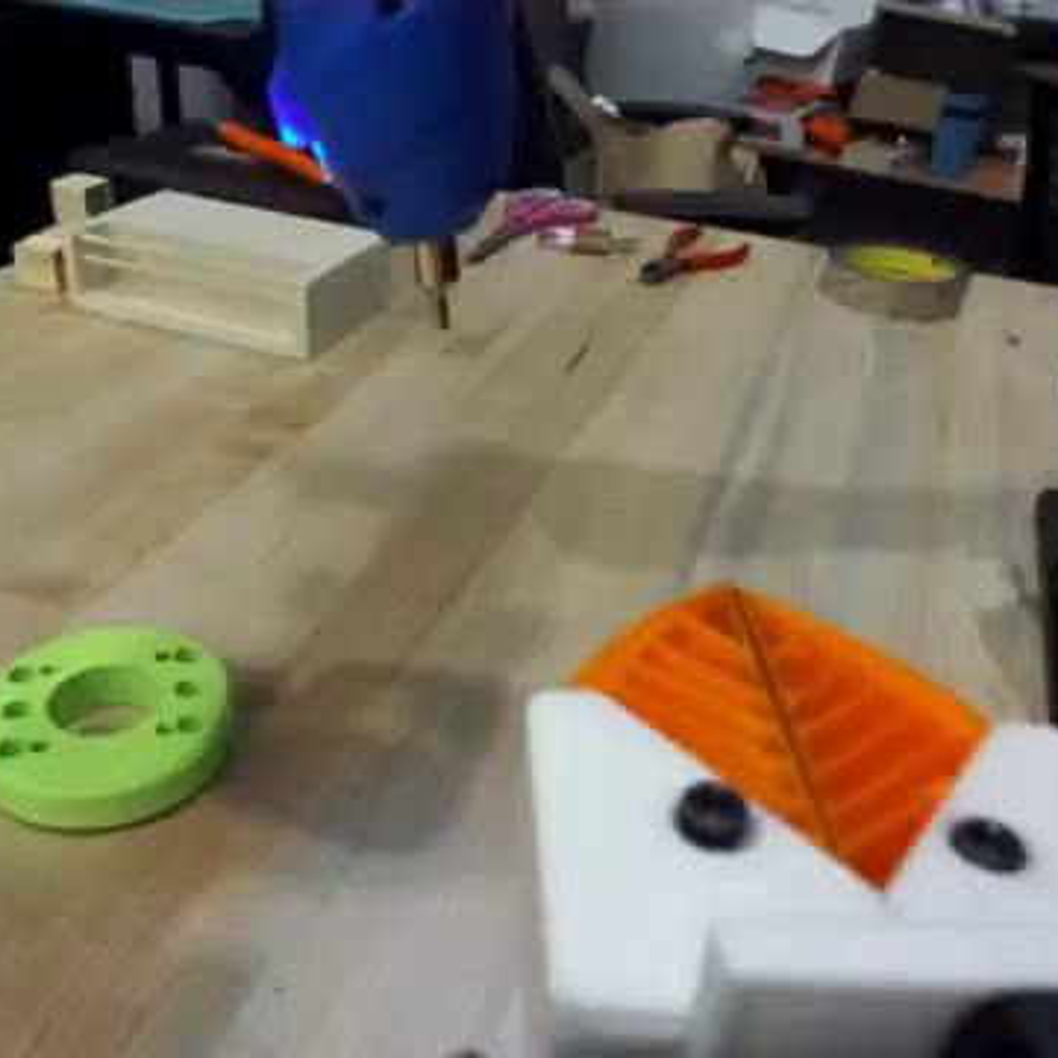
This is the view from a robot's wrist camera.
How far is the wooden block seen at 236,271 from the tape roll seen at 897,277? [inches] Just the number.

18.9

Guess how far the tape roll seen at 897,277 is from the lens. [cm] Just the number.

79.3

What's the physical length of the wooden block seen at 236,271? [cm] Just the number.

21.4

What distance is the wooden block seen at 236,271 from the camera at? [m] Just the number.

0.673

